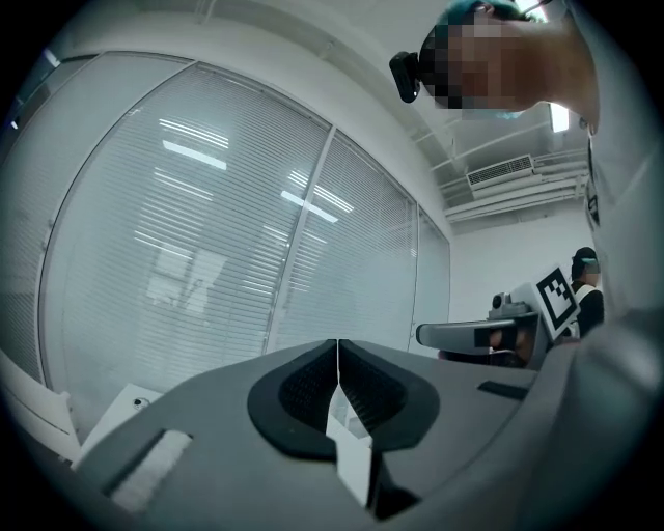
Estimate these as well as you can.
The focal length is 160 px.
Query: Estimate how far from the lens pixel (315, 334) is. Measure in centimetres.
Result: 70.3 cm or so.
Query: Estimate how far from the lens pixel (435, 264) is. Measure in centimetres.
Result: The camera is 154.6 cm from pixel (435, 264).
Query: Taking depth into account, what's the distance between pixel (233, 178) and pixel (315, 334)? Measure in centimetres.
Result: It's about 78.2 cm.
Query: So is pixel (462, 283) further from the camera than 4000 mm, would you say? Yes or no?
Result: No
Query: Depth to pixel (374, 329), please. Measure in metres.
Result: That's 0.921 m.
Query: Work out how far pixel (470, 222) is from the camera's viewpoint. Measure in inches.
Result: About 75.6 in.
